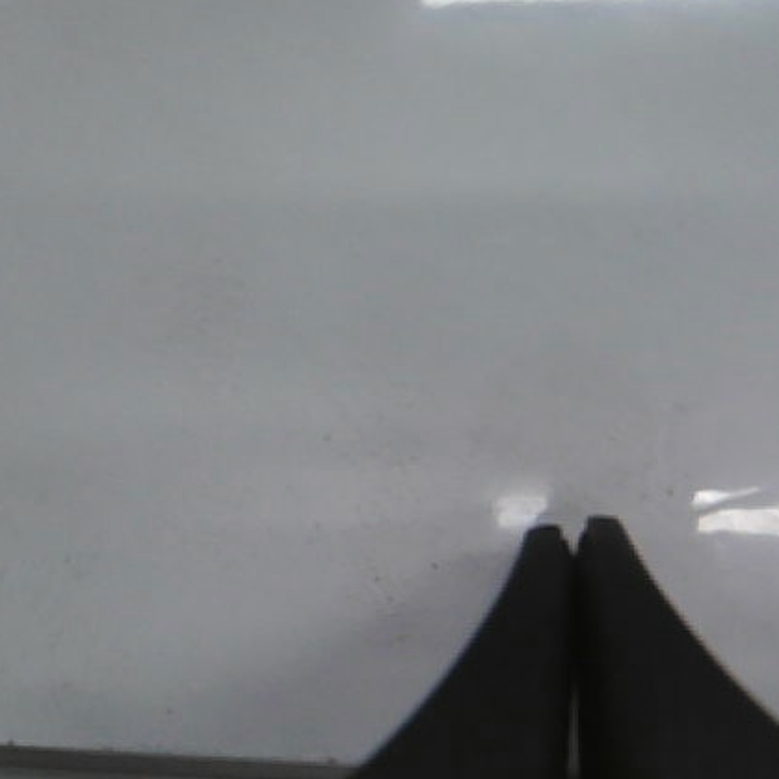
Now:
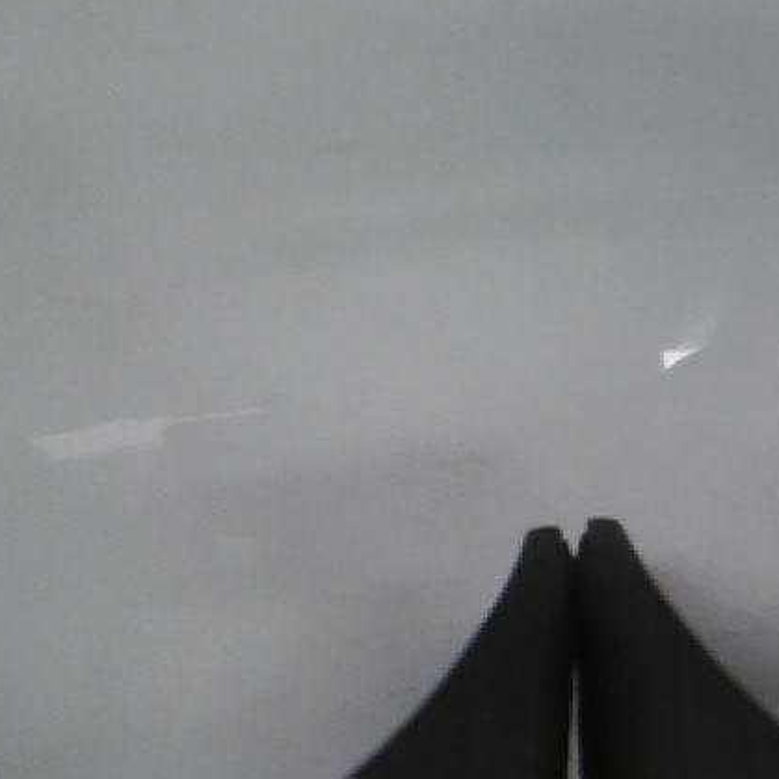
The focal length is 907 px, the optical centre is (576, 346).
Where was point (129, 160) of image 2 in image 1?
out of view
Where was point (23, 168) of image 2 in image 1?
out of view
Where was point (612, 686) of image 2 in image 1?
on the gripper
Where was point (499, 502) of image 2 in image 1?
[247, 339]
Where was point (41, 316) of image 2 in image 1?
out of view
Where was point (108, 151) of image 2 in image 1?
out of view
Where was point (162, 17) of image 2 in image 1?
out of view
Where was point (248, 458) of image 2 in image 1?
out of view
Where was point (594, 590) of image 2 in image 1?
on the gripper
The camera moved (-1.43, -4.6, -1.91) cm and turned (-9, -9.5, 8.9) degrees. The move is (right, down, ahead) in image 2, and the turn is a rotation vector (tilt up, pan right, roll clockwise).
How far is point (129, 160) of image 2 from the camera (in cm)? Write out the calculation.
Match in image 1: out of view, so can't triangulate
Estimated depth ~ 17.9 cm
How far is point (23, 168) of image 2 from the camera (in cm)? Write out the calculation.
Match in image 1: out of view, so can't triangulate
Estimated depth ~ 18.5 cm
